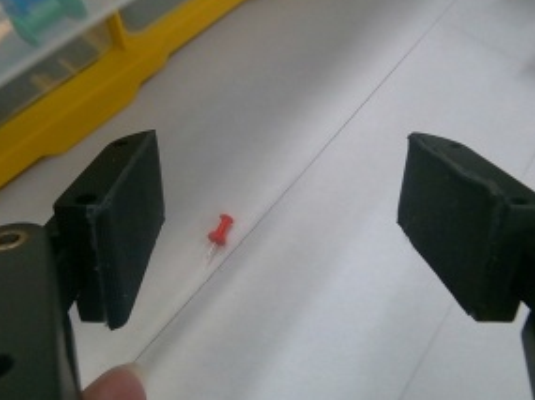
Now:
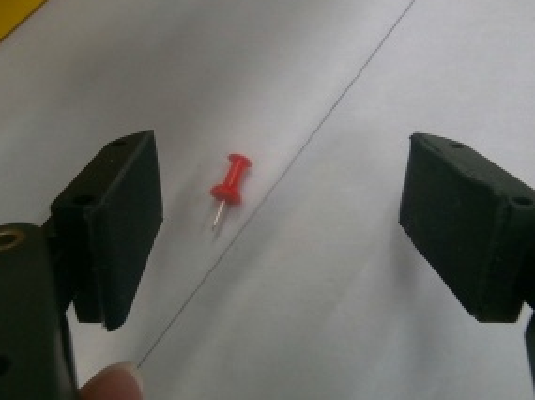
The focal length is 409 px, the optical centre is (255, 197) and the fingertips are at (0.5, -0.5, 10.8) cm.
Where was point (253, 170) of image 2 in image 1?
[234, 224]
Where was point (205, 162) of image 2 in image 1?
[203, 218]
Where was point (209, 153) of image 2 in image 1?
[206, 213]
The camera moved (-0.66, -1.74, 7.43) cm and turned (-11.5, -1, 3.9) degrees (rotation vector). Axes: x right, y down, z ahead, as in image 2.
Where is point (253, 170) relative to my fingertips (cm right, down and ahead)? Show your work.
Same point in image 1: (234, 224)
Lens distortion: small
With the camera's turn undone = (234, 224) rotated by (11.5, 1, -3.9) degrees = (240, 143)
Disparity in y = 143 - 170 = -27 px
Pixels from centre = 143 - 197 = -54 px
Depth = (focal length × move down - pixels from centre × move ahead) / disparity = (409 × (-1.74) - (-54) × 7.43) / (-27) = (-711.66 - (-401.22)) / (-27) = -310.44 / (-27) = 11.5 cm
Right of the camera = (x - centre x) × depth / focal length = (253 - 255) × 11.5 / 409 = -0.1 cm
Down from the camera = (y - centre y) × depth / focal length = (170 - 197) × 11.5 / 409 = -0.8 cm
Offset = (right, down, depth) - fingertips = (-0.1, -0.8, 11.5) - (0.5, -0.5, 10.8) = (-0.6, -0.3, 0.7) cm
Between the fingers? maybe
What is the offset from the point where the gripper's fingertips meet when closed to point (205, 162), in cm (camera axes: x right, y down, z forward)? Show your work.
Same point in image 1: (203, 218)
Lens distortion: small
With the camera's turn undone = (203, 218) rotated by (11.5, 1, -3.9) degrees = (209, 139)
Disparity in y = 139 - 162 = -23 px
Pixels from centre = 139 - 197 = -58 px
Depth = (focal length × move down - pixels from centre × move ahead) / disparity = (409 × (-1.74) - (-58) × 7.43) / (-23) = (-711.66 - (-430.94)) / (-23) = -280.72 / (-23) = 12.2 cm
Right of the camera = (x - centre x) × depth / focal length = (205 - 255) × 12.2 / 409 = -1.5 cm
Down from the camera = (y - centre y) × depth / focal length = (162 - 197) × 12.2 / 409 = -1.0 cm
Offset = (right, down, depth) - fingertips = (-1.5, -1.0, 12.2) - (0.5, -0.5, 10.8) = (-2.0, -0.5, 1.4) cm
Between the fingers? no
